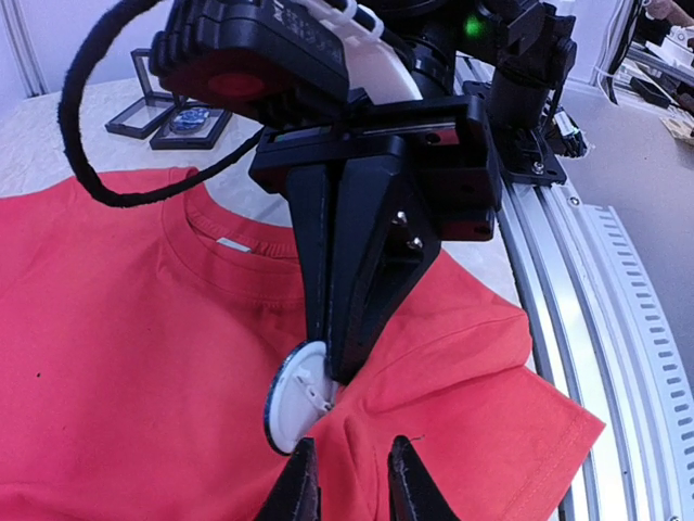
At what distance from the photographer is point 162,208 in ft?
0.910

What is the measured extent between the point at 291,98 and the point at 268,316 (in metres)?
0.153

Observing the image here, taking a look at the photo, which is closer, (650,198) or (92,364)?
(92,364)

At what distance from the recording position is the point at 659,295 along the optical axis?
246mm

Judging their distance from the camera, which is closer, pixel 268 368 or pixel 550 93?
pixel 268 368

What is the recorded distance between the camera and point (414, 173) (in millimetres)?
139

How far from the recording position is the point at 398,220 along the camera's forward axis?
139 mm

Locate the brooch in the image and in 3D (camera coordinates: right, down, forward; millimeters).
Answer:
(291, 401), at (-18, 44, 114)

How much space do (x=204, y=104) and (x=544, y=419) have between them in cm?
42.1

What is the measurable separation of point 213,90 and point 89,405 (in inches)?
7.76

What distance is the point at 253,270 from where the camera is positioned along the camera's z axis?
0.242 metres

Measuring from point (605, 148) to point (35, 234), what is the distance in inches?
24.11

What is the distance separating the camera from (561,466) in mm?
168

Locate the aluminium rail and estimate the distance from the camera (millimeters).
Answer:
(608, 326), 230 millimeters

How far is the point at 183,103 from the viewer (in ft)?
1.246

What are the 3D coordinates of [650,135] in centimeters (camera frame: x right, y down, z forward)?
(45.3, -18.9, 42.7)

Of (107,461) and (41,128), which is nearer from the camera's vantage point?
(107,461)

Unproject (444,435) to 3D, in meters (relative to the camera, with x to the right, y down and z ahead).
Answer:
(0.050, 0.091, 0.183)

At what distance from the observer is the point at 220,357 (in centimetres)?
20.8

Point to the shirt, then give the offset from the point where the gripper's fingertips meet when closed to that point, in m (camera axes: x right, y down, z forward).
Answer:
[130, 326], offset (-0.140, -0.009, 0.121)
